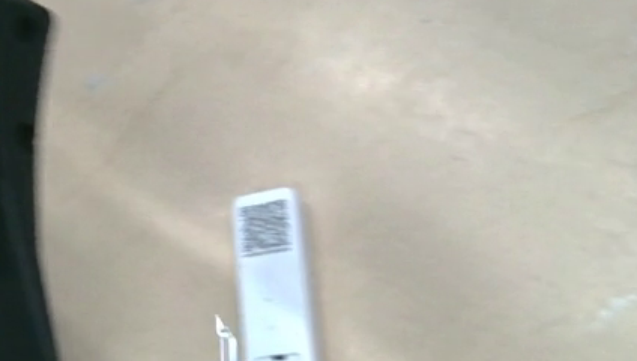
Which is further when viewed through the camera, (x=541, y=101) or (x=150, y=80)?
(x=150, y=80)

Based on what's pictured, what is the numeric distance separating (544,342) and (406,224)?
87mm

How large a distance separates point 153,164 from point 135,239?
48 mm

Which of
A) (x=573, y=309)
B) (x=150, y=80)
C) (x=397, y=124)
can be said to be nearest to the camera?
(x=573, y=309)

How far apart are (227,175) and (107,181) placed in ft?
0.270

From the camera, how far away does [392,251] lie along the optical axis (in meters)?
0.343

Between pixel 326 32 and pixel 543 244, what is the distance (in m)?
0.172

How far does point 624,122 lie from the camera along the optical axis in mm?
337

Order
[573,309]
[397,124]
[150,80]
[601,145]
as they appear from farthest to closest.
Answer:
[150,80] > [397,124] > [601,145] > [573,309]

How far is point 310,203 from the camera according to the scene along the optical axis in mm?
364

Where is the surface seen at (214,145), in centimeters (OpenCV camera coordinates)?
(-6.4, -2.1, 39.2)

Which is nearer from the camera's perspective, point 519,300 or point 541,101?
point 519,300

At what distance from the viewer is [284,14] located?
410 millimetres

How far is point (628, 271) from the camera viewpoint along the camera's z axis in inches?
12.32

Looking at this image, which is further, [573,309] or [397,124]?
[397,124]

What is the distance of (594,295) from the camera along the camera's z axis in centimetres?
31.3

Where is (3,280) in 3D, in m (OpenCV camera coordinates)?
(-0.089, 0.028, 0.175)

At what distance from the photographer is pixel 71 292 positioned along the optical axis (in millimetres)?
384

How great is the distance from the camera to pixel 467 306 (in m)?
0.325

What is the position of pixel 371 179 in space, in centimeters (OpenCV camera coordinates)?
(2.8, 0.0, 36.0)

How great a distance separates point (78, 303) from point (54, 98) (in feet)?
0.481

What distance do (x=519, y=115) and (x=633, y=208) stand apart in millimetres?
71

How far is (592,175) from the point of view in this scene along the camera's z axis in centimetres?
33.2
